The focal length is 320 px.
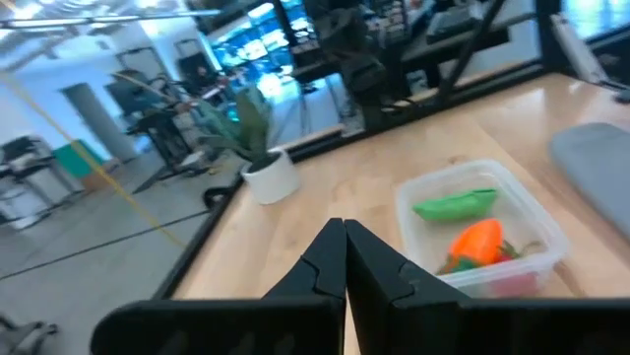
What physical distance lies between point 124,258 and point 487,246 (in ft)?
10.298

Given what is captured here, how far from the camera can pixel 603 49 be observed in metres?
0.589

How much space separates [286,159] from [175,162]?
3.950 meters

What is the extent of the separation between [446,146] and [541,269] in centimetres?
32.6

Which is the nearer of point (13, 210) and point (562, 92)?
point (562, 92)

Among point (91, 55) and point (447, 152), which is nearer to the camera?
point (447, 152)

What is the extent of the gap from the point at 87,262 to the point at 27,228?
145.56 inches

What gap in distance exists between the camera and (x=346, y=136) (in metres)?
0.728

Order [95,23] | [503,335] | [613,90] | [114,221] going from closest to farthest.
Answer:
1. [503,335]
2. [613,90]
3. [114,221]
4. [95,23]

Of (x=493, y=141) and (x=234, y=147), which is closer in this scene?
(x=493, y=141)

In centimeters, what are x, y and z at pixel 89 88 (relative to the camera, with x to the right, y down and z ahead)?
(-348.1, -140.5, 480.8)

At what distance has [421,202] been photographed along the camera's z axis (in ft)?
1.273

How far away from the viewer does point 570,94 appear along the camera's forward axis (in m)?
0.519

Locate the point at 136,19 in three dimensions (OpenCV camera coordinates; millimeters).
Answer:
(-2656, -2362, 4626)

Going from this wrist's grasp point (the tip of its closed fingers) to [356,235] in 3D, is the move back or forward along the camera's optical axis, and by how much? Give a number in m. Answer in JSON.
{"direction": "back", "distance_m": 0.018}

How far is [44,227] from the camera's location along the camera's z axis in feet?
16.457

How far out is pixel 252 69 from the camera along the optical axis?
14.950ft

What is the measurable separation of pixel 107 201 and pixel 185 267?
202.02 inches

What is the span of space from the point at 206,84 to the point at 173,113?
77.1 centimetres

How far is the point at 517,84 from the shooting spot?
630 mm

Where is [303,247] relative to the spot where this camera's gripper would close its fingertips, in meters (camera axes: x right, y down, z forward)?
(-0.030, 0.077, 0.354)

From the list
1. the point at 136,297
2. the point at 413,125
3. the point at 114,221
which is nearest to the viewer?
the point at 413,125

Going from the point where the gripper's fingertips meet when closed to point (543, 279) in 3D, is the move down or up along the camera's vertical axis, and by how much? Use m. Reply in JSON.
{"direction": "down", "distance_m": 0.063}

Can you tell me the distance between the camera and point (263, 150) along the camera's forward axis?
610 mm

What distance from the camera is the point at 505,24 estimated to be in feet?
2.672

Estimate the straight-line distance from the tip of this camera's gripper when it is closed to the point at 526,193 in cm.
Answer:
26.6

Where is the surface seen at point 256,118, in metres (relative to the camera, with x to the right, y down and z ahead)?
(-0.108, -0.109, 0.566)
